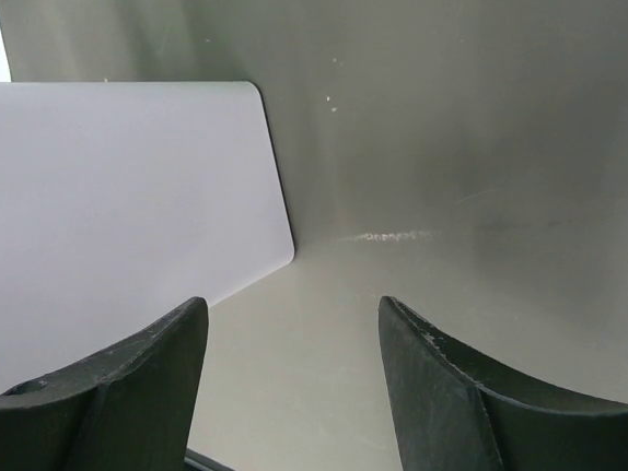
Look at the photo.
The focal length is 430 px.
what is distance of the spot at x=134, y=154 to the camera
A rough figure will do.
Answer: I'd estimate 15 centimetres.
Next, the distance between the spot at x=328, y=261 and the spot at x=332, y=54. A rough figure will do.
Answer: 9 centimetres or so.
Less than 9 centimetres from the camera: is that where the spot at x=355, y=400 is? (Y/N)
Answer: N.
